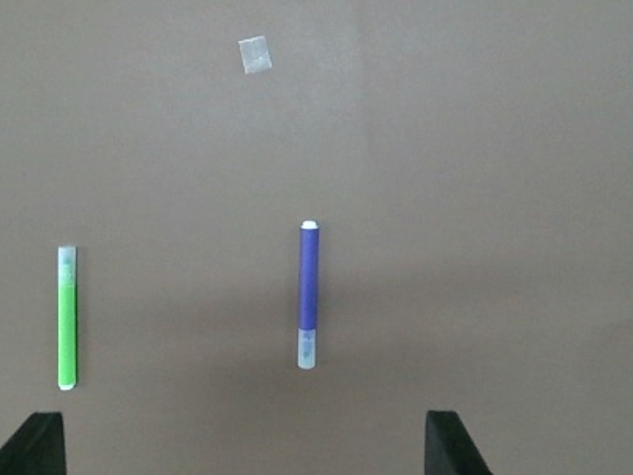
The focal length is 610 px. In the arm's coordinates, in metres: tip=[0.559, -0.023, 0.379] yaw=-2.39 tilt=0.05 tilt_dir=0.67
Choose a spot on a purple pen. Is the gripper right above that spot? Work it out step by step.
Purple pen: pixel (308, 231)
Spot straight below the gripper: (294, 227)
Gap right in the image ~ 0.012 m
Gap up in the image ~ -0.003 m
Image right, in the arm's axes = (cos(yaw), sin(yaw)) = (cos(-2.39), sin(-2.39)) = (-0.731, -0.683)
Image up, in the arm's axes = (-sin(yaw), cos(yaw)) = (0.683, -0.731)
Move = gap right * image right + gap up * image up = 0.012 * (-0.731, -0.683) + (-0.003) * (0.683, -0.731) = (-0.011, -0.006) m
Target = tip + move = (0.559, -0.023) + (-0.011, -0.006) = (0.548, -0.029) m
Distance to move = sqrt((-0.011)**2 + (-0.006)**2) = 0.013 m
Lined up (within 0.02 m)? 0.013 < 0.02, so yes
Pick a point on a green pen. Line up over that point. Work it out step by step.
Green pen: pixel (67, 251)
Spot straight below the gripper: (294, 227)
Gap right in the image ~ -0.207 m
Gap up in the image ~ -0.020 m
Image right, in the arm's axes = (cos(yaw), sin(yaw)) = (cos(-2.39), sin(-2.39)) = (-0.731, -0.683)
Image up, in the arm's axes = (-sin(yaw), cos(yaw)) = (0.683, -0.731)
Move = gap right * image right + gap up * image up = -0.207 * (-0.731, -0.683) + (-0.020) * (0.683, -0.731) = (0.138, 0.156) m
Target = tip + move = (0.559, -0.023) + (0.138, 0.156) = (0.697, 0.133) m
Distance to move = sqrt(0.138**2 + 0.156**2) = 0.208 m
Lined up already (within 0.02 m)? 0.208 >= 0.02, so no
